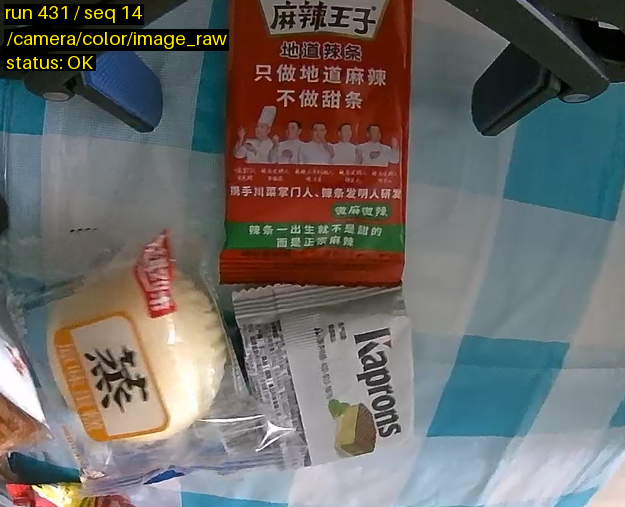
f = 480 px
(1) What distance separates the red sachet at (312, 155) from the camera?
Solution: 0.147 meters.
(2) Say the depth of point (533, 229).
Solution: 0.168 meters.
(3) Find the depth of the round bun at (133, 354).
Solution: 0.123 meters.
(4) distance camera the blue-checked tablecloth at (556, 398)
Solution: 0.203 meters.
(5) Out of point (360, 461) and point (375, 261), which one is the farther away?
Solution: Point (360, 461).
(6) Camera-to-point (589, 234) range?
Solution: 0.171 meters.
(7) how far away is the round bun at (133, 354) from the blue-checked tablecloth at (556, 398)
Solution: 0.188 meters.
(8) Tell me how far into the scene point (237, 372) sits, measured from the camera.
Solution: 0.157 meters.
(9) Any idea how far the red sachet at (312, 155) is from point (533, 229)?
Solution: 0.089 meters.
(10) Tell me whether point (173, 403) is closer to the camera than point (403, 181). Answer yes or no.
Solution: Yes.
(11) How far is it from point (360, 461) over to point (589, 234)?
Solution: 0.142 meters.
